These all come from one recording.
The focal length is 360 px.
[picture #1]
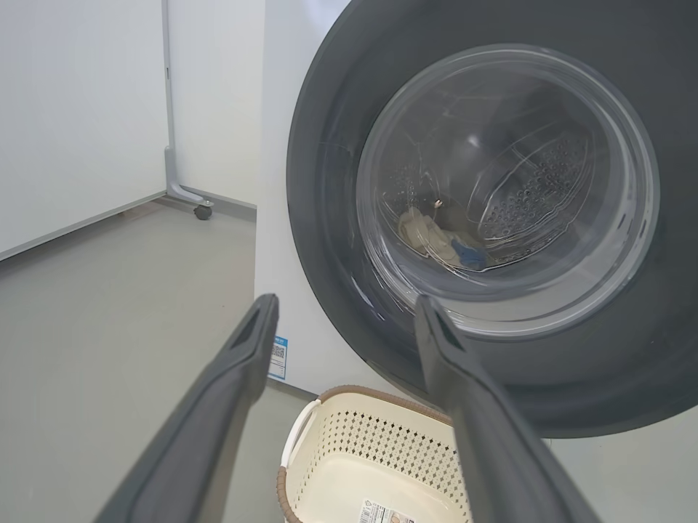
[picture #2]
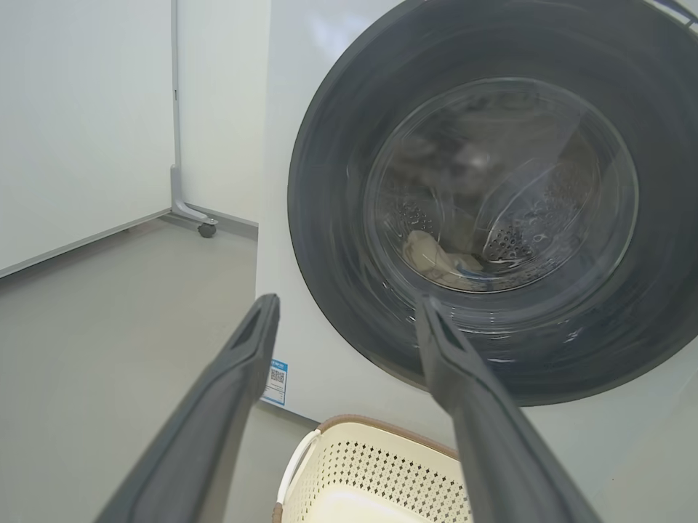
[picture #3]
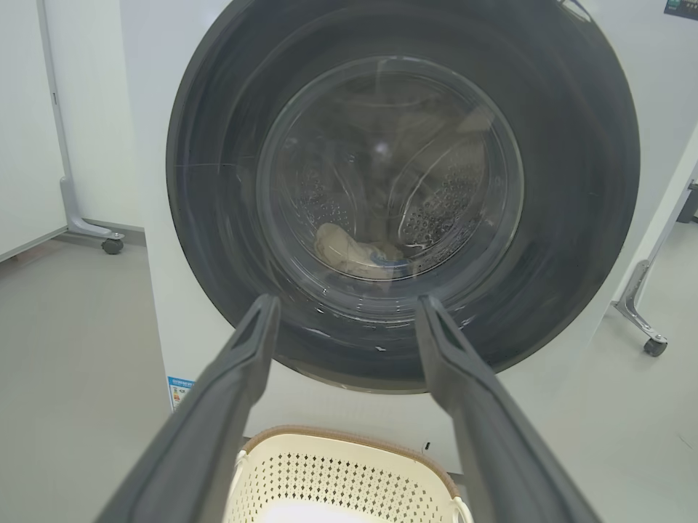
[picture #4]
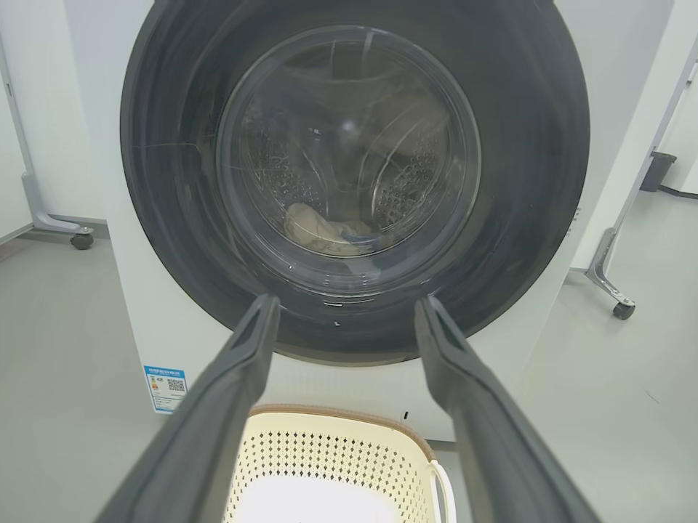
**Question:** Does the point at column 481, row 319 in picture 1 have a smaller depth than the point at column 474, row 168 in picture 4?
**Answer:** Nope.

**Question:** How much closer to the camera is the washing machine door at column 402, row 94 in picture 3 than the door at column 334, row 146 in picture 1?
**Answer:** 69 mm.

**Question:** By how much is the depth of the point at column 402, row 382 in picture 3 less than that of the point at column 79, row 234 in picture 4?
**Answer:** 555 mm.

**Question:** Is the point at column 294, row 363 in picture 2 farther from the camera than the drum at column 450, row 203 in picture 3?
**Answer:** Yep.

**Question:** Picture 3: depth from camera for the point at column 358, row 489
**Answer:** 528 mm.

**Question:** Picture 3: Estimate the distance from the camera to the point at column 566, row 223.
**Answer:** 361 mm.

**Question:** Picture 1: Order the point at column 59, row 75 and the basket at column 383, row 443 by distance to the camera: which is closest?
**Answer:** The basket at column 383, row 443.

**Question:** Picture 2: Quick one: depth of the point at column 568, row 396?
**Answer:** 427 mm.

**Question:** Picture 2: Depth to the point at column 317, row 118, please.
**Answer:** 387 mm.

